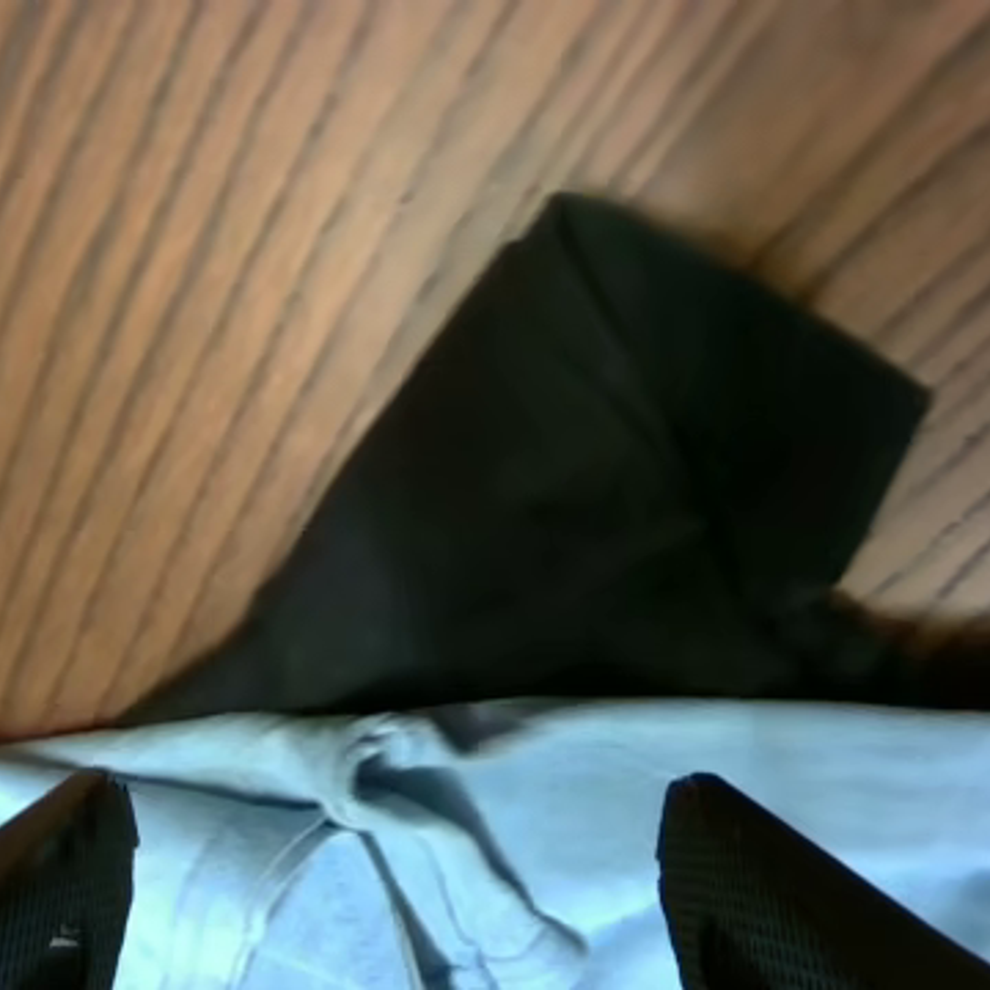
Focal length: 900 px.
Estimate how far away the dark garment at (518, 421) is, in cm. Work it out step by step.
Real size ≈ 8.5 cm
Edge pixels: (511, 242), (529, 693)
Apparent size = √((529 − 511)² + (693 − 242)²) = 451 px
Distance = focal length × real size ÷ apparent size = 900 × 8.5 ÷ 451 = 17.0 cm
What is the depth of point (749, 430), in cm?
14.8
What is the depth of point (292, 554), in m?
0.180
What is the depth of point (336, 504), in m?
0.173
